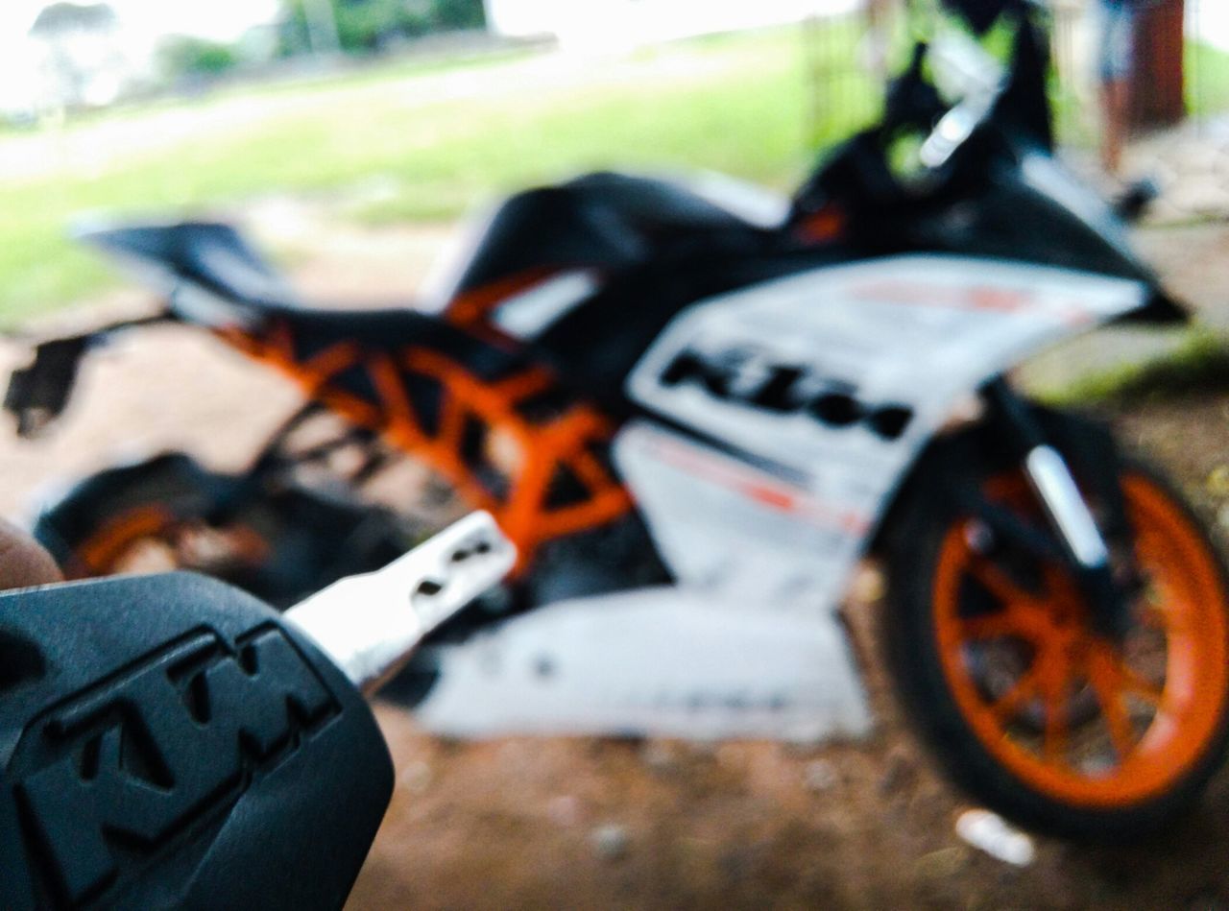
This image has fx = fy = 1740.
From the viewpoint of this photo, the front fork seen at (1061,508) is 2.4 m away.
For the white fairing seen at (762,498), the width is 0.6 m.
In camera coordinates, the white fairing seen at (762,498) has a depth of 2.4 m.
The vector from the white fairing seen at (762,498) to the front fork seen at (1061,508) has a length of 0.4 m.
